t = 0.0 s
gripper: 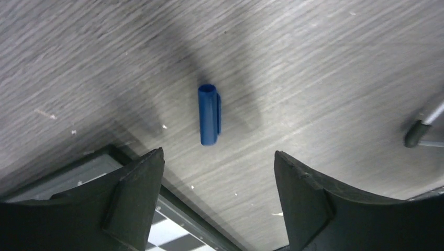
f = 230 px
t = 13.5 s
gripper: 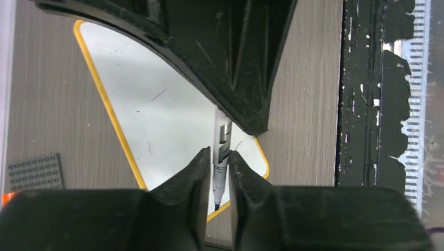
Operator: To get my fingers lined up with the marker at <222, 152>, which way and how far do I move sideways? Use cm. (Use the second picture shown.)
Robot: right: 0.3 cm
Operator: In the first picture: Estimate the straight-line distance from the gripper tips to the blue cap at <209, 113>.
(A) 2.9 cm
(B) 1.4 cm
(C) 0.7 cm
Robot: (A) 2.9 cm
